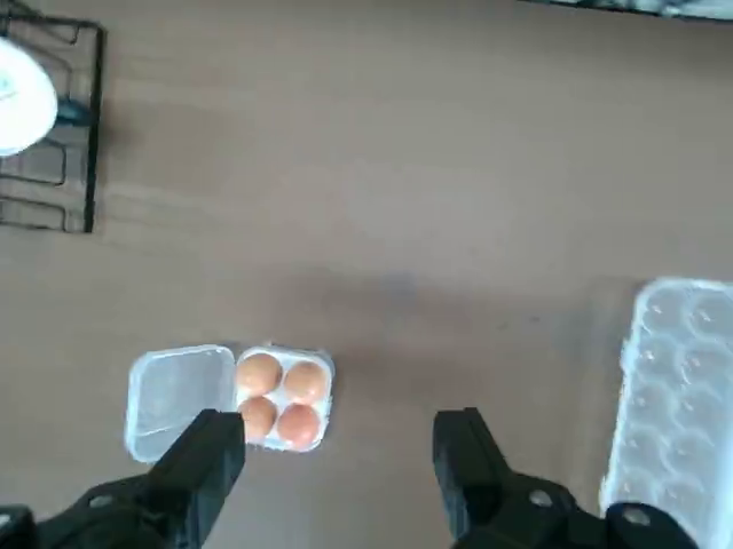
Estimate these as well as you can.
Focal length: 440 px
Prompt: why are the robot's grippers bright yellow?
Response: they aren't yellow, they're black.

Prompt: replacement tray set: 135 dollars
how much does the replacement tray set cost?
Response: 135 dollars

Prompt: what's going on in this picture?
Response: two black gripper arms reach over a tabletop with a small open carton of four brown eggs, a clear plastic tray with round hollows, and part of a black wire rack holding something white.

Prompt: Now find how far the eggs @ (x=282, y=396) is from the spot at pixel (x=589, y=428). Give it in centimeters.
Response: about 33.0 cm

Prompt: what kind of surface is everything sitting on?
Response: it's a plain brownish tabletop.

Prompt: Checking: how far is the eggs @ (x=282, y=396) from my camera right now, in centimeters?
Response: about 46.6 cm

Prompt: The spot at pixel (x=215, y=180) and the spot at pixel (x=159, y=384): which is further from the camera?
Response: the spot at pixel (x=215, y=180)

